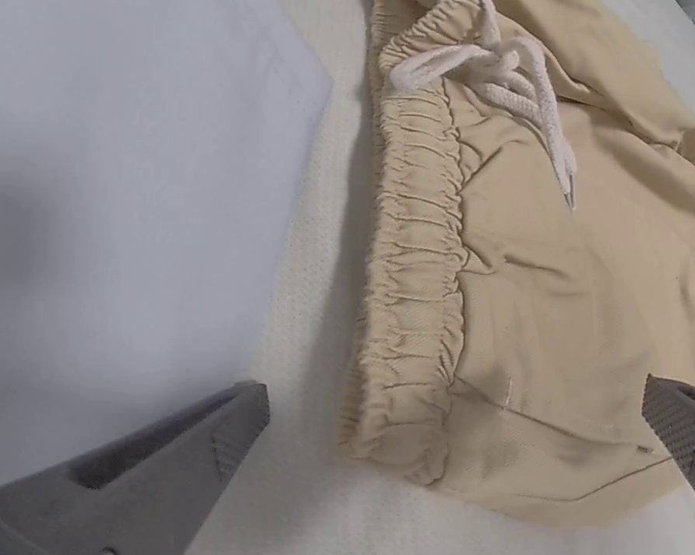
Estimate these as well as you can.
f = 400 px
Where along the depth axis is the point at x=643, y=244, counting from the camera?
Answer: around 20 cm
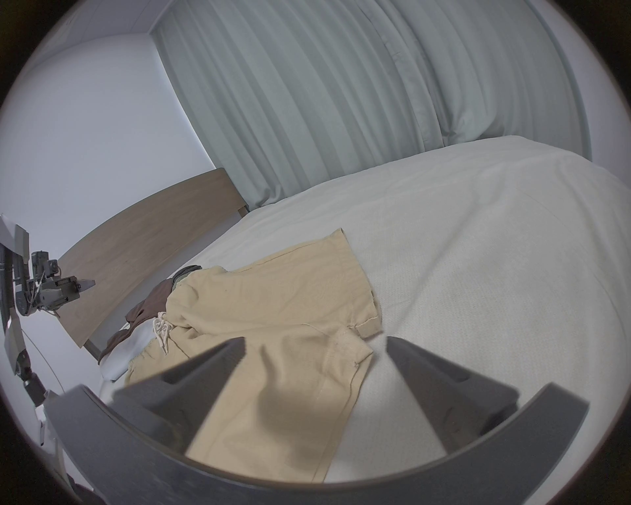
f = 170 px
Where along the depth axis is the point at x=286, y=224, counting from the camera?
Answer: around 56 cm
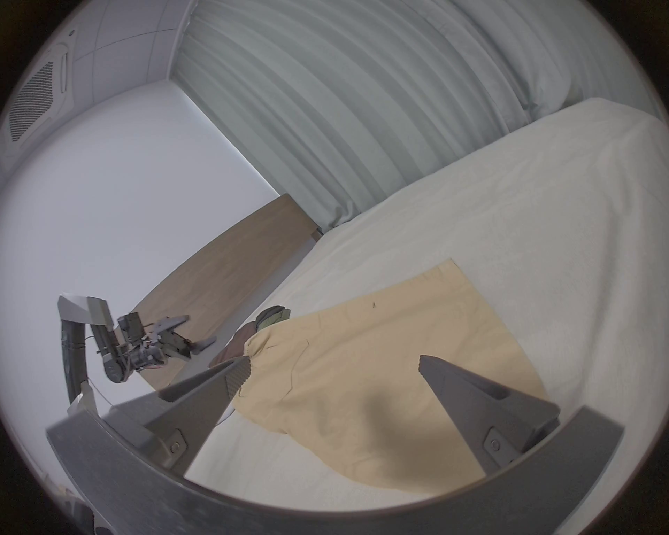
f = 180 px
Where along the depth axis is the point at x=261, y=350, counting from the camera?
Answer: around 38 cm
